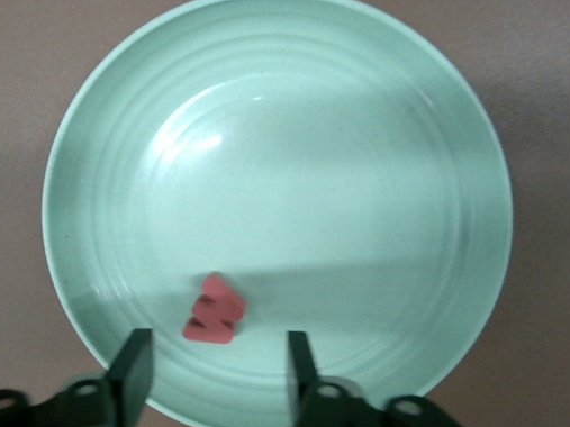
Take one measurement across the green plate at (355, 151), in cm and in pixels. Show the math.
Physical span ≈ 19.7 cm
Edges: (53, 281), (496, 136)
Span in pixels = √((496 − 53)² + (281 − 136)²) = 466 px
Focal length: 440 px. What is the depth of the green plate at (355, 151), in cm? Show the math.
Distance = focal length × physical span ÷ span in pixels = 440 × 19.7 ÷ 466 = 18.6 cm
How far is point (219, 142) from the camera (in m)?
0.202
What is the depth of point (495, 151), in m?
0.170
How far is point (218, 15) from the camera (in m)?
0.177
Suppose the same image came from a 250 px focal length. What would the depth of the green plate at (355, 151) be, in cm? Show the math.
Distance = focal length × physical span ÷ span in pixels = 250 × 19.7 ÷ 466 = 10.6 cm
